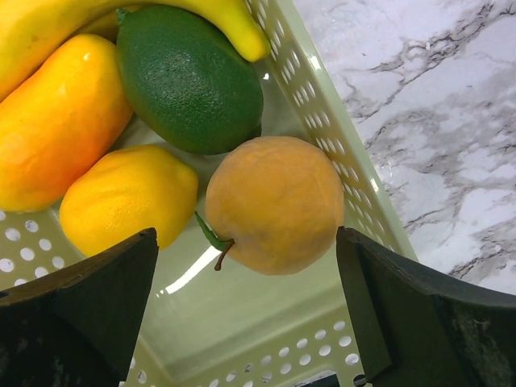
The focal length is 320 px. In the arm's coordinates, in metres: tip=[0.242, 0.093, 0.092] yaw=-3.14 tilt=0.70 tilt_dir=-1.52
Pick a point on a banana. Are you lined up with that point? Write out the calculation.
Banana: pixel (48, 24)
Going straight down, the gripper lands at: (248, 236)
Error right in the image: about -0.093 m
Error up in the image: about 0.100 m
Image right, in the arm's axes = (cos(yaw), sin(yaw)) = (cos(-3.14), sin(-3.14)) = (-1.000, -0.002)
Image up, in the arm's axes = (-sin(yaw), cos(yaw)) = (0.002, -1.000)
Move = error right * image right + error up * image up = -0.093 * (-1.000, -0.002) + 0.100 * (0.002, -1.000) = (0.093, -0.100) m
Target = tip + move = (0.242, 0.093) + (0.093, -0.100) = (0.335, -0.007) m
Distance to move = sqrt(0.093^2 + (-0.100)^2) = 0.137 m
Lined up (within 0.02 m)? 0.137 >= 0.02, so no
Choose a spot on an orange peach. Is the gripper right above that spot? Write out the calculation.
Orange peach: pixel (274, 205)
Going straight down, the gripper lands at: (248, 236)
Error right in the image: about 0.012 m
Error up in the image: about 0.015 m
Image right, in the arm's axes = (cos(yaw), sin(yaw)) = (cos(-3.14), sin(-3.14)) = (-1.000, -0.002)
Image up, in the arm's axes = (-sin(yaw), cos(yaw)) = (0.002, -1.000)
Move = error right * image right + error up * image up = 0.012 * (-1.000, -0.002) + 0.015 * (0.002, -1.000) = (-0.012, -0.015) m
Target = tip + move = (0.242, 0.093) + (-0.012, -0.015) = (0.230, 0.078) m
Distance to move = sqrt((-0.012)^2 + (-0.015)^2) = 0.019 m
Lined up (within 0.02 m)? 0.019 < 0.02, so yes
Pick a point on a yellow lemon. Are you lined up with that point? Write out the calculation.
Yellow lemon: pixel (125, 197)
Going straight down, the gripper lands at: (248, 236)
Error right in the image: about -0.065 m
Error up in the image: about 0.016 m
Image right, in the arm's axes = (cos(yaw), sin(yaw)) = (cos(-3.14), sin(-3.14)) = (-1.000, -0.002)
Image up, in the arm's axes = (-sin(yaw), cos(yaw)) = (0.002, -1.000)
Move = error right * image right + error up * image up = -0.065 * (-1.000, -0.002) + 0.016 * (0.002, -1.000) = (0.065, -0.016) m
Target = tip + move = (0.242, 0.093) + (0.065, -0.016) = (0.307, 0.077) m
Distance to move = sqrt(0.065^2 + (-0.016)^2) = 0.067 m
Lined up (within 0.02 m)? 0.067 >= 0.02, so no
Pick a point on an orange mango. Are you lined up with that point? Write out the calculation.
Orange mango: pixel (48, 129)
Going straight down, the gripper lands at: (248, 236)
Error right in the image: about -0.103 m
Error up in the image: about 0.052 m
Image right, in the arm's axes = (cos(yaw), sin(yaw)) = (cos(-3.14), sin(-3.14)) = (-1.000, -0.002)
Image up, in the arm's axes = (-sin(yaw), cos(yaw)) = (0.002, -1.000)
Move = error right * image right + error up * image up = -0.103 * (-1.000, -0.002) + 0.052 * (0.002, -1.000) = (0.103, -0.052) m
Target = tip + move = (0.242, 0.093) + (0.103, -0.052) = (0.345, 0.041) m
Distance to move = sqrt(0.103^2 + (-0.052)^2) = 0.115 m
Lined up (within 0.02 m)? 0.115 >= 0.02, so no
